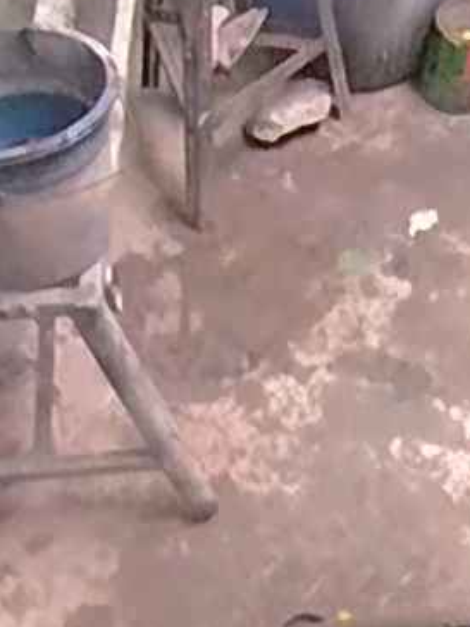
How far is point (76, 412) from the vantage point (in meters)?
1.893

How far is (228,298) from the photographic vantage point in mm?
2073

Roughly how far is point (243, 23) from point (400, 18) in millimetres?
309

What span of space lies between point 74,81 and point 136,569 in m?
0.729

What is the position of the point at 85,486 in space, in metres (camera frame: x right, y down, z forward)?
(-0.225, 0.261, 1.735)

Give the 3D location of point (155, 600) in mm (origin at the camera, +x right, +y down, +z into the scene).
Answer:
(-111, 409, 1638)

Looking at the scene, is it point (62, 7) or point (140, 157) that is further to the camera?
point (140, 157)

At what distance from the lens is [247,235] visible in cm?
217.3

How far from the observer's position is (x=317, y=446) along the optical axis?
1.830 metres

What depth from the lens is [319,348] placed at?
76.72 inches

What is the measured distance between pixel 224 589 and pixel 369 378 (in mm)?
453

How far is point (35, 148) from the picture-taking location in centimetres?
118.9

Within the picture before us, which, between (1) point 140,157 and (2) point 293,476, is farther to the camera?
(1) point 140,157

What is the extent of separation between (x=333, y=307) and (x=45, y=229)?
84.8 cm

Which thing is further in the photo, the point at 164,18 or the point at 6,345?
the point at 164,18

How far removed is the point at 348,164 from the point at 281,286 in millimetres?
321

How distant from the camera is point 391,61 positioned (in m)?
2.280

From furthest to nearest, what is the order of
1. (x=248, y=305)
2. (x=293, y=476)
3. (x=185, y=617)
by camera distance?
(x=248, y=305) → (x=293, y=476) → (x=185, y=617)

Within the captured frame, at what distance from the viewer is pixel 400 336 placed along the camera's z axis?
1.953m

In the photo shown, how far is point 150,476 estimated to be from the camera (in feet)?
5.687

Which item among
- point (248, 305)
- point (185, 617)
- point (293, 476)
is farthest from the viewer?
point (248, 305)

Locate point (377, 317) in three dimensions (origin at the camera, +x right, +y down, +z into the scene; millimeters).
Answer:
(254, 8, 1984)

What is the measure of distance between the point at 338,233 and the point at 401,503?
630mm
